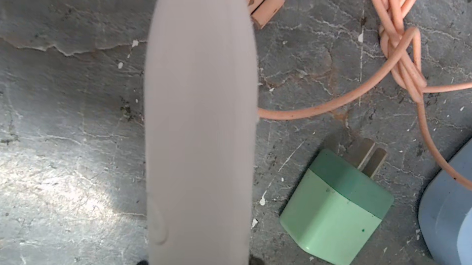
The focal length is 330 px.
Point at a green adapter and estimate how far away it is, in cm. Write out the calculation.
Position in the image: (337, 206)
Opposite edges: (306, 251), (376, 148)
Span in pixels = √((376 − 306)² + (251 − 148)²) = 125 px
Actual span ≈ 6.6 cm
Depth = focal length × actual span / span in pixels = 330 × 6.6 / 125 = 17.4 cm
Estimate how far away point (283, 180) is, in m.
0.178
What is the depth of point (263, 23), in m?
0.140
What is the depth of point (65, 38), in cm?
12.0
